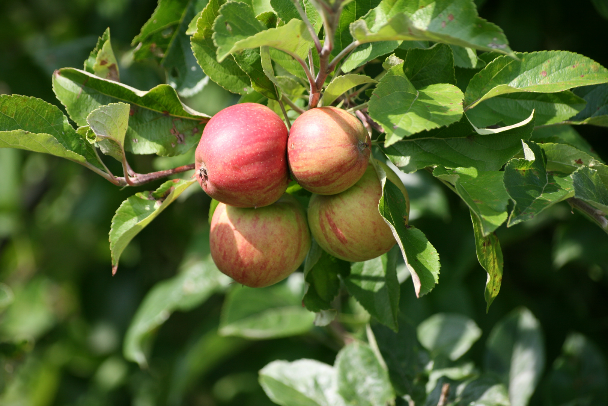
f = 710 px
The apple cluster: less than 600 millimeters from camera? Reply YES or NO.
YES.
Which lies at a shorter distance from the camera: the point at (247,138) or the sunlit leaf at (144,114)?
The point at (247,138).
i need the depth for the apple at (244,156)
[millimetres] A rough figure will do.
About 397 millimeters.
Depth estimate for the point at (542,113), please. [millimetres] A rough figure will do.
About 449 millimeters.
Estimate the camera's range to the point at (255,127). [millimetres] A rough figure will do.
About 403 millimeters.
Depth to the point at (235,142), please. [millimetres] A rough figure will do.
About 399 millimeters.
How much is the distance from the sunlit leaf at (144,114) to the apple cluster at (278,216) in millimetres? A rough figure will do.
About 109 millimeters.
